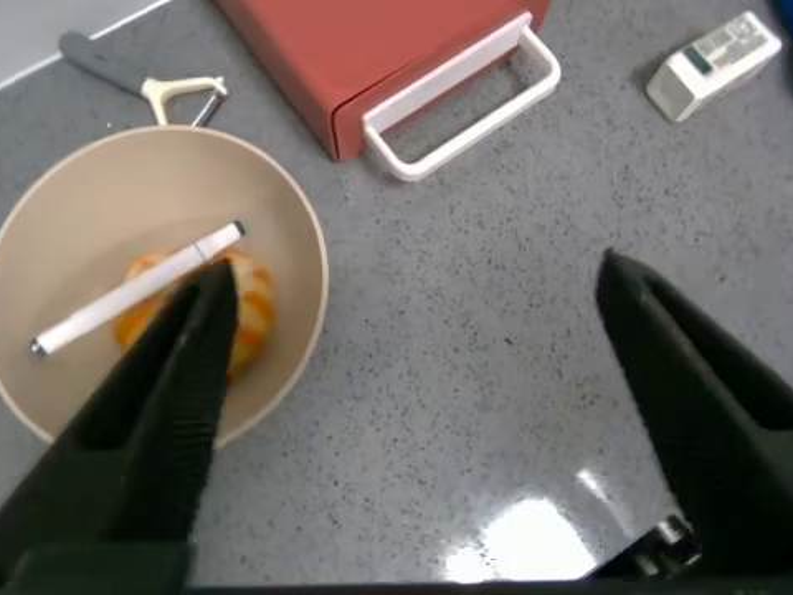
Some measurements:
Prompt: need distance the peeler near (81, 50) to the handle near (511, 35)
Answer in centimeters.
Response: Somewhere around 34.1 cm.

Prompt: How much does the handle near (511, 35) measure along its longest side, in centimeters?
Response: Around 15.1 cm, longest side.

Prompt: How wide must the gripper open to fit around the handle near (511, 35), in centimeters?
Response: The handle near (511, 35): about 5.9 cm.

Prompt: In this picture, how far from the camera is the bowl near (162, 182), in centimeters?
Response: Somewhere near 35.9 cm.

